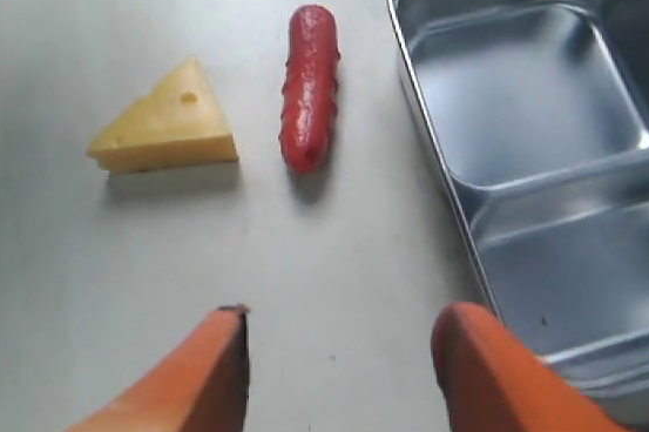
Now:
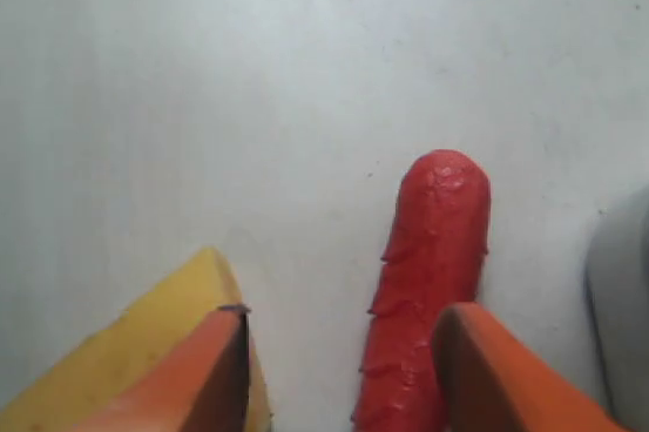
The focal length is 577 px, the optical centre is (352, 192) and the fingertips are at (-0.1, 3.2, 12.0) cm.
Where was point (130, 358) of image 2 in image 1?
[164, 113]
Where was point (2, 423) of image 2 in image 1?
[100, 141]
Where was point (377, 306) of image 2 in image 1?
[285, 88]
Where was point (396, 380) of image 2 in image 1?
[297, 109]
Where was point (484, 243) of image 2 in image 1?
[336, 48]
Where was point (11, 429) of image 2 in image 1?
[103, 140]
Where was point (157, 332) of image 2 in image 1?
[176, 102]
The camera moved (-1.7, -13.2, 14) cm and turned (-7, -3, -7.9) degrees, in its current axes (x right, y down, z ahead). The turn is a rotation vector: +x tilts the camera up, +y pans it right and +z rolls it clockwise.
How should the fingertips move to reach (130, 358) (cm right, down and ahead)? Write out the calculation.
Same point in image 1: (164, 113)
Lens distortion: small
Corrected for the turn = (164, 113) rotated by (7, 3, 7.9) degrees = (210, 18)
Parallax in y = 18 - 358 = -340 px
Pixels from centre = 18 - 192 = -174 px
Depth = (focal length * move down - pixels from centre * move ahead) / parallax = (577 * (-13.2) - (-174) * 14) / (-340) = (-7616.4 - (-2436)) / (-340) = -5180.4 / (-340) = 15.2 cm
Right of the camera = (x - centre x) * depth / focal length = (130 - 352) * 15.2 / 577 = -5.8 cm
Down from the camera = (y - centre y) * depth / focal length = (358 - 192) * 15.2 / 577 = 4.4 cm
Offset = (right, down, depth) - fingertips = (-5.8, 4.4, 15.2) - (-0.1, 3.2, 12.0) = (-5.7, 1.2, 3.2) cm
Is that point where the fingertips would close? no
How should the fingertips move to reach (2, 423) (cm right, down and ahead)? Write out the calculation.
Same point in image 1: (100, 141)
Lens distortion: small
Corrected for the turn = (100, 141) rotated by (7, 3, 7.9) degrees = (144, 38)
Parallax in y = 38 - 423 = -385 px
Pixels from centre = 38 - 192 = -154 px
Depth = (focal length * move down - pixels from centre * move ahead) / parallax = (577 * (-13.2) - (-154) * 14) / (-385) = (-7616.4 - (-2156)) / (-385) = -5460.4 / (-385) = 14.2 cm
Right of the camera = (x - centre x) * depth / focal length = (2 - 352) * 14.2 / 577 = -8.6 cm
Down from the camera = (y - centre y) * depth / focal length = (423 - 192) * 14.2 / 577 = 5.7 cm
Offset = (right, down, depth) - fingertips = (-8.6, 5.7, 14.2) - (-0.1, 3.2, 12.0) = (-8.5, 2.5, 2.2) cm
Is that point where the fingertips would close? no
